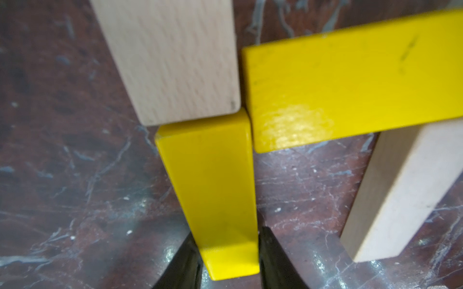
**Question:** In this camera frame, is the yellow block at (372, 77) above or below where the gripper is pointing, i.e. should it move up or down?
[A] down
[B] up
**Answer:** B

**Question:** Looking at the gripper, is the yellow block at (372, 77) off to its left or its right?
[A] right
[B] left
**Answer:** A

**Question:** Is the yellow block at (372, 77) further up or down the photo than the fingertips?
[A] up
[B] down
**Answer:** A

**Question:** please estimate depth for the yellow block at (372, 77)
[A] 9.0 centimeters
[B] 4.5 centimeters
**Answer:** B

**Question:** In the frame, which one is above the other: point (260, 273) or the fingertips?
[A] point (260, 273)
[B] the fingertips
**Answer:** B

